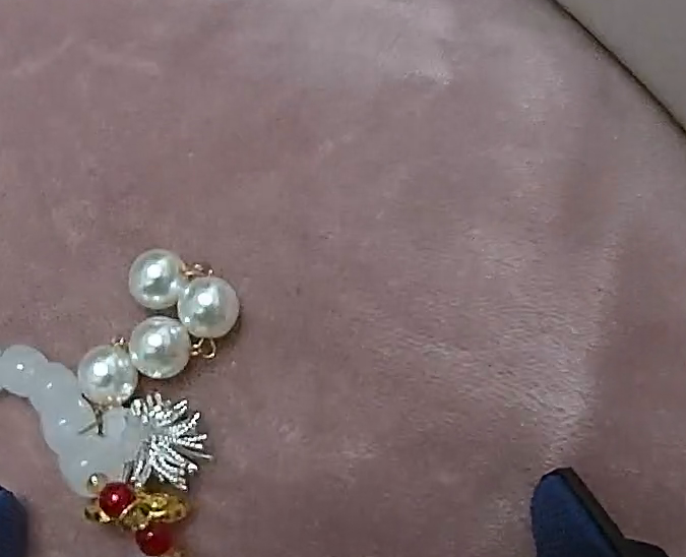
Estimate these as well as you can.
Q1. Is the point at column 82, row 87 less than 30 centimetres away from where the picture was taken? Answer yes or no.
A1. Yes

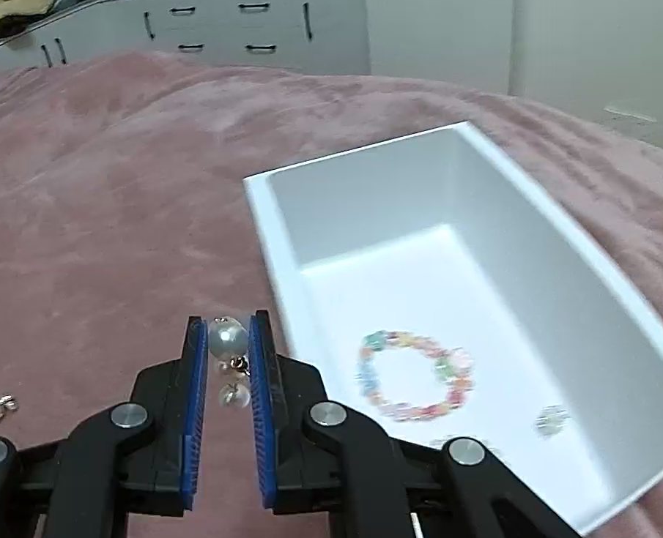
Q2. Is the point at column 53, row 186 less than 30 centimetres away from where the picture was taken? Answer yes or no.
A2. No

